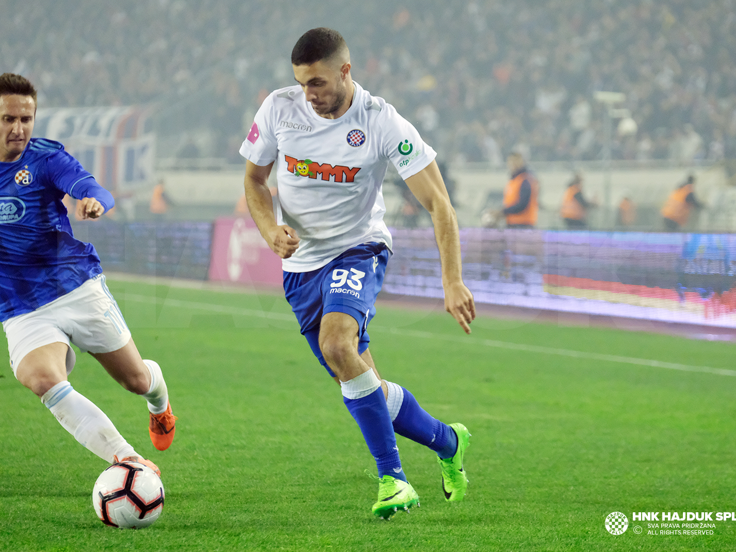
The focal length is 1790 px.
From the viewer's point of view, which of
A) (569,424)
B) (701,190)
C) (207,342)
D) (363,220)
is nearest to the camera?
(363,220)

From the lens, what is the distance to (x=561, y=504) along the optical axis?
7620mm

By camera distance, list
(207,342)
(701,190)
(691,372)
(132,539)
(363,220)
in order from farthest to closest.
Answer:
(701,190) > (207,342) > (691,372) > (363,220) > (132,539)

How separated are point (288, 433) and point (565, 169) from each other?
24.7m

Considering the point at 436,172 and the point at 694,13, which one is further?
the point at 694,13

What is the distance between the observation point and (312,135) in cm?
759

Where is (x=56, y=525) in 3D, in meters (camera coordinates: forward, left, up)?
(6.62, 1.15, -0.92)

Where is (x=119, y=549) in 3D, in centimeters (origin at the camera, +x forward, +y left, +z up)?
(601, 83, -92)

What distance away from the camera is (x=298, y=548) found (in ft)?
20.1

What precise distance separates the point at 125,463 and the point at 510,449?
136 inches

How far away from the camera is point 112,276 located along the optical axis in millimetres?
33433

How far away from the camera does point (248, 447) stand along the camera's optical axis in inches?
379

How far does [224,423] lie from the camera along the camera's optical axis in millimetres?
10884

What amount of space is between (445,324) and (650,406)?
9460mm

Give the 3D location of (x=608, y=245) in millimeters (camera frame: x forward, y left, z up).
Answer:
(21554, -2892, 368)

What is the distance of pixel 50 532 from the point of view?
643cm

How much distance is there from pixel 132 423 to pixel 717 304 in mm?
9615

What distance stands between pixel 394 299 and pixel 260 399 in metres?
13.7

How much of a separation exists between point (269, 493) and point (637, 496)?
1.64 meters

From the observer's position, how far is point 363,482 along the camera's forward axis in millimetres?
8281

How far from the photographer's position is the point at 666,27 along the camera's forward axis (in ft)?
140

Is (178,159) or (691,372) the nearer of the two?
(691,372)

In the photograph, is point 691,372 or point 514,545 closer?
point 514,545
